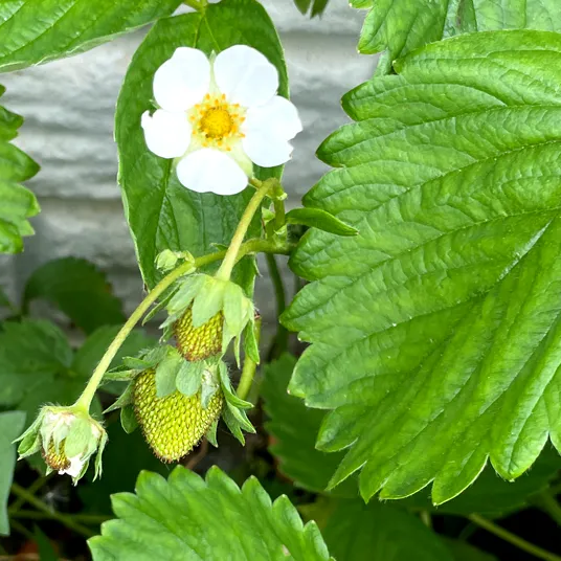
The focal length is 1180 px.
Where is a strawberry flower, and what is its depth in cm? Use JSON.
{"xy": [219, 118], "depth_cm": 21.5}
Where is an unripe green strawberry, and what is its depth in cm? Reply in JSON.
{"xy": [173, 418], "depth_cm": 19.8}
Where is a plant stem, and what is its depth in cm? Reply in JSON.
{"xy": [156, 295], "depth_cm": 19.4}
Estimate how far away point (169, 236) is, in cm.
21.8
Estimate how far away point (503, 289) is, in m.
0.198
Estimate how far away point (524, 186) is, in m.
0.199
